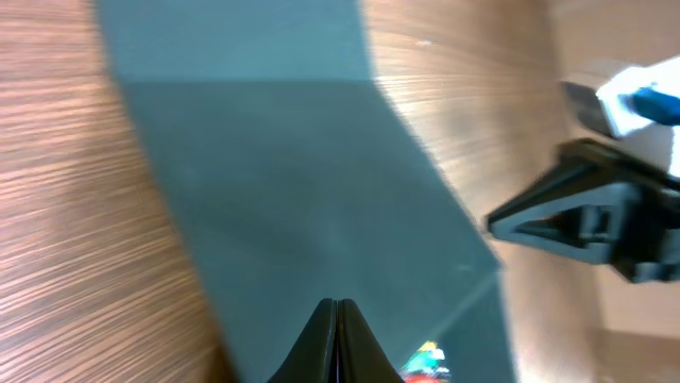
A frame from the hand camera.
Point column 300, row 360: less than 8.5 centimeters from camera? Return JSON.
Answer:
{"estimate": true}
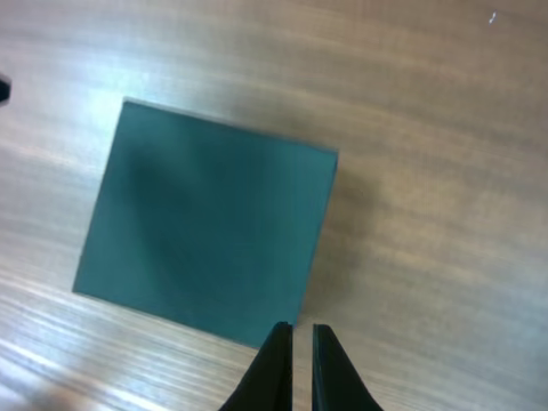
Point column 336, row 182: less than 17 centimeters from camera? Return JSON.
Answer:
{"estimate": false}
